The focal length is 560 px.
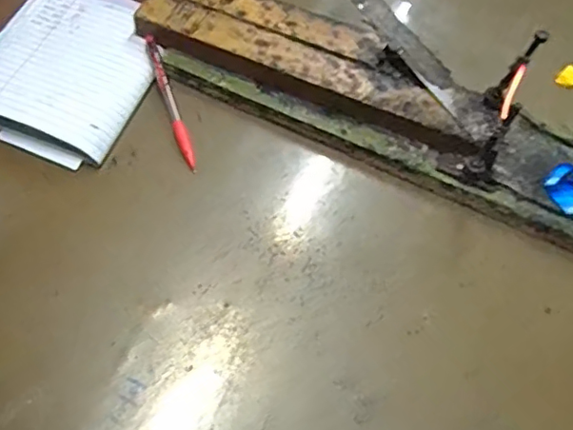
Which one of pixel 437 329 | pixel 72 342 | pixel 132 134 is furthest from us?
pixel 132 134

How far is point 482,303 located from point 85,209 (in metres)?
0.32

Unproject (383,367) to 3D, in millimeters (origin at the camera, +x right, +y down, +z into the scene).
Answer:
(68, 110, 408)

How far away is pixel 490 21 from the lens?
24.37 inches

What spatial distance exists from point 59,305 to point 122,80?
20.7 centimetres

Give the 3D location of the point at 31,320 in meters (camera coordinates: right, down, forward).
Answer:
(-0.185, 0.076, 0.386)

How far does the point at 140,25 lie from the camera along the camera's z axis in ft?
1.65

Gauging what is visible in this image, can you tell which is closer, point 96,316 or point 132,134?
point 96,316

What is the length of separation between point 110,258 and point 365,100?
24.4cm

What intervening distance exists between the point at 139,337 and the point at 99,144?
16.8cm

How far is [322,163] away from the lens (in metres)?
0.49

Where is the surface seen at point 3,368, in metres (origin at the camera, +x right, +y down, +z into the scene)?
(-0.197, 0.107, 0.367)

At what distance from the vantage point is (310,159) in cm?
48.8

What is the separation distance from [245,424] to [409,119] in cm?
27.3

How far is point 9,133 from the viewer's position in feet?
1.49

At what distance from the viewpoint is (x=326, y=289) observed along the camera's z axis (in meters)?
0.43

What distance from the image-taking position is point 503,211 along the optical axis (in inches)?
18.80

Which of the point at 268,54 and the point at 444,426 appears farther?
the point at 268,54

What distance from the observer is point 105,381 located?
37.4 cm

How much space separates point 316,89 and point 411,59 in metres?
0.09

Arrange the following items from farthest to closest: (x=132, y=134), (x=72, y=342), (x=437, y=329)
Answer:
(x=132, y=134), (x=437, y=329), (x=72, y=342)

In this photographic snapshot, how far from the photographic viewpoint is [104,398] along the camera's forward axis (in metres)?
0.37

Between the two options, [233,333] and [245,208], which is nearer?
[233,333]
